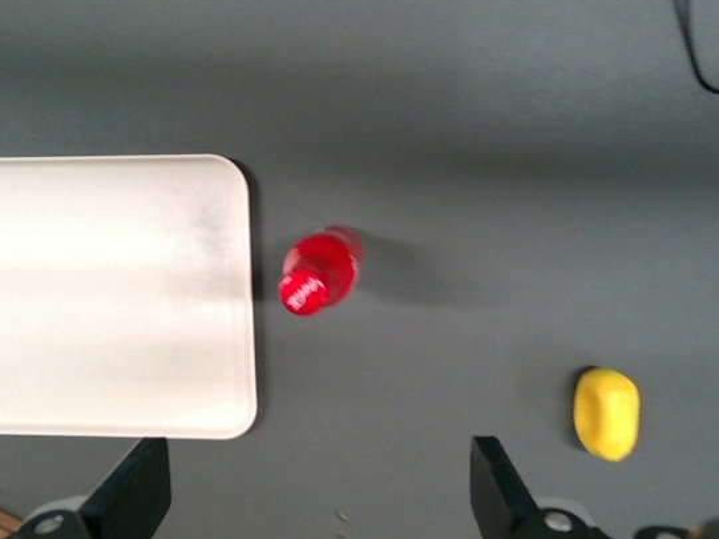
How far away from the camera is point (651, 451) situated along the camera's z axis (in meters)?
0.488

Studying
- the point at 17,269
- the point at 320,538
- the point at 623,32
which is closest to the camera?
the point at 623,32

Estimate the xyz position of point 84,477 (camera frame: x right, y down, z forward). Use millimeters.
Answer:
(-278, 210, 505)

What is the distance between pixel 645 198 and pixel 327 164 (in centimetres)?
28.0

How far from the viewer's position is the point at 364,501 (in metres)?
0.502

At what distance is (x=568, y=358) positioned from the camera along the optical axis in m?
0.476

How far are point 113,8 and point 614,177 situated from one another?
18.13 inches

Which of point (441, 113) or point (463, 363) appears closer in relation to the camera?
point (441, 113)

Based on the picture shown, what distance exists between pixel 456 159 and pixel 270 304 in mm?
212

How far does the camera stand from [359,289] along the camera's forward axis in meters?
0.469

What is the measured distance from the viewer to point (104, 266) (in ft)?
1.545

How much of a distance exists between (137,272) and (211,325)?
0.085 meters

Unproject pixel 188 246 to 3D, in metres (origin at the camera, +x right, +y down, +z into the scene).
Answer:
(-0.158, -0.021, 0.466)

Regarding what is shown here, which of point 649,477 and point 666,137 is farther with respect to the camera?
point 649,477

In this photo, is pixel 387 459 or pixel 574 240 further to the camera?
pixel 387 459

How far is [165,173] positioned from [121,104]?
7.2 centimetres

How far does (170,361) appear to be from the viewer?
48.3 centimetres

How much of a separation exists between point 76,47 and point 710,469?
70.1 centimetres

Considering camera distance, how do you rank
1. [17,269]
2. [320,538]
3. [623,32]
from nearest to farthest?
[623,32] → [17,269] → [320,538]

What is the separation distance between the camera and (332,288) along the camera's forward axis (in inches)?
12.04

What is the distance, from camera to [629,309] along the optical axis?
0.468 m

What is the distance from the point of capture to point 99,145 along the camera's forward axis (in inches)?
17.89

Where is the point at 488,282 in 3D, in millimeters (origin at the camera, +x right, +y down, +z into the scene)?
(116, 12, 466)
